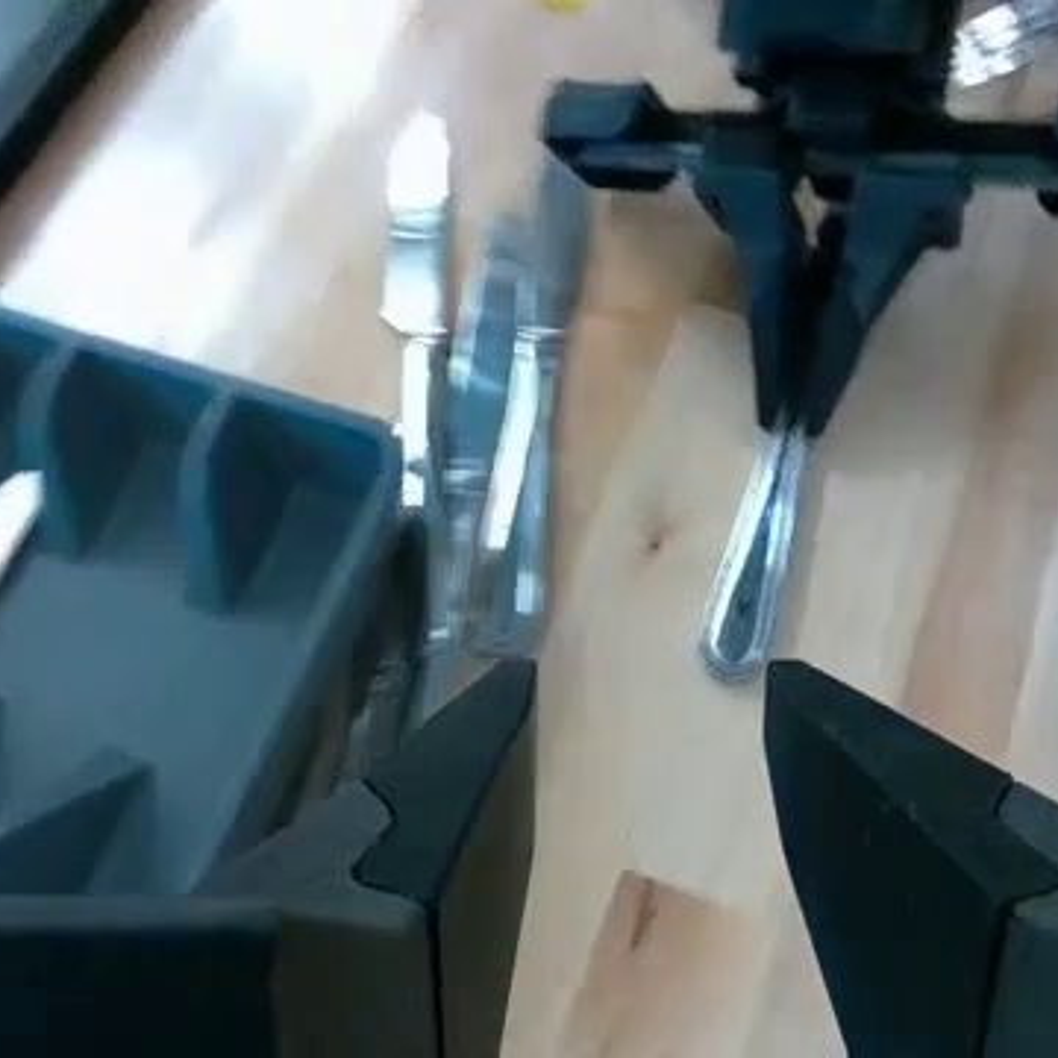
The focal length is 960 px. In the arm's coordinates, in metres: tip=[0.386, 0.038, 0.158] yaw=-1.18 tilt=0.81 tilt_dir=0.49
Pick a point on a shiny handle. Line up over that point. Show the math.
Shiny handle: pixel (750, 583)
Where the gripper would land: (680, 875)
Offset right in the image ≈ 0.025 m
Offset up in the image ≈ 0.082 m
Image right, in the arm's axes = (cos(yaw), sin(yaw)) = (cos(-1.18), sin(-1.18)) = (0.381, -0.925)
Image up, in the arm's axes = (-sin(yaw), cos(yaw)) = (0.925, 0.381)
Move = offset right × image right + offset up × image up = 0.025 × (0.381, -0.925) + 0.082 × (0.925, 0.381) = (0.085, 0.008) m
Goal = tip + move = (0.386, 0.038) + (0.085, 0.008) = (0.471, 0.046) m
Length of the move = √(0.085² + 0.008²) = 0.085 m
Lined up before moving (within 0.02 m)? 0.085 ≥ 0.02, so no
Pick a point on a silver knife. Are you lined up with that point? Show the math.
Silver knife: pixel (509, 606)
Where the gripper would land: (680, 875)
Offset right in the image ≈ -0.047 m
Offset up in the image ≈ 0.078 m
Image right, in the arm's axes = (cos(yaw), sin(yaw)) = (cos(-1.18), sin(-1.18)) = (0.381, -0.925)
Image up, in the arm's axes = (-sin(yaw), cos(yaw)) = (0.925, 0.381)
Move = offset right × image right + offset up × image up = -0.047 × (0.381, -0.925) + 0.078 × (0.925, 0.381) = (0.054, 0.073) m
Goal = tip + move = (0.386, 0.038) + (0.054, 0.073) = (0.440, 0.111) m
Length of the move = √(0.054² + 0.073²) = 0.091 m
Lined up (within 0.02 m)? 0.091 ≥ 0.02, so no
